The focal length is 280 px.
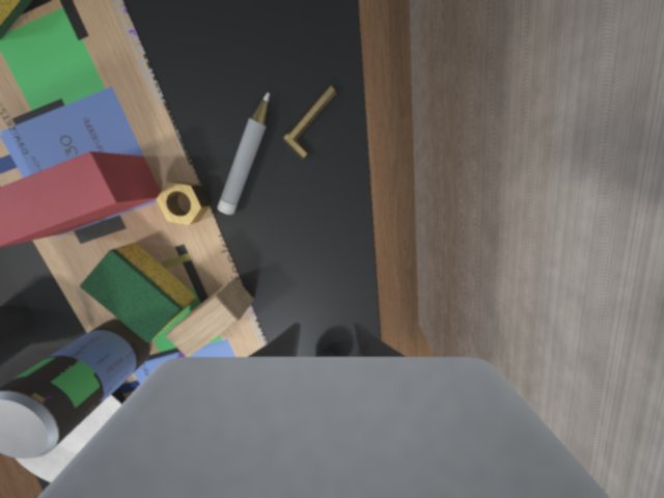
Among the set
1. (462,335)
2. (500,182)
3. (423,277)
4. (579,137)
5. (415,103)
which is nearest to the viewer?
(579,137)

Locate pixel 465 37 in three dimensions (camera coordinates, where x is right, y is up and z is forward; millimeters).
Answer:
(284, 449, 606)

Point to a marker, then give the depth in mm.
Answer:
(244, 159), 269 mm

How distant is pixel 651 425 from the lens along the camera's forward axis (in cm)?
28.5

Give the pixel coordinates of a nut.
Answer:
(173, 206)

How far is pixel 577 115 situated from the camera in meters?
0.340

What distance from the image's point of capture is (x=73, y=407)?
242mm

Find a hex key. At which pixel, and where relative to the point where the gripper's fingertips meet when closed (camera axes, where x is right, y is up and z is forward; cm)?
[307, 121], offset (-2.0, 16.5, 9.9)

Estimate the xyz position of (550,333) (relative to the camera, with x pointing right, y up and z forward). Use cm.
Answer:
(32.3, -12.5, 42.2)

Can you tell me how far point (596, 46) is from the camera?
1.009 feet

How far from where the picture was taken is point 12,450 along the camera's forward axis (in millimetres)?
231

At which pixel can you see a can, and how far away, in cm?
[66, 388], 24.2 cm

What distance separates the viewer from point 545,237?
0.414 meters

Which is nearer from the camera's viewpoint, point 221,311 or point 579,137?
point 221,311

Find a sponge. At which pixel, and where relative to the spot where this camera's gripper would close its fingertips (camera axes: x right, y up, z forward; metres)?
(137,291), offset (-0.193, 0.004, 0.120)

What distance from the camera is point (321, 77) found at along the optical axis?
0.263 meters

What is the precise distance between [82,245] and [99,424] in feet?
0.796

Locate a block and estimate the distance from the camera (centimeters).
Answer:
(211, 319), 27.5 centimeters

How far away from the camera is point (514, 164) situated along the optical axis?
0.474m

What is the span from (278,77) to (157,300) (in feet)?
0.814

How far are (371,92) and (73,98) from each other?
1003 millimetres

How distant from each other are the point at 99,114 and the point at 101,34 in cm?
6.9
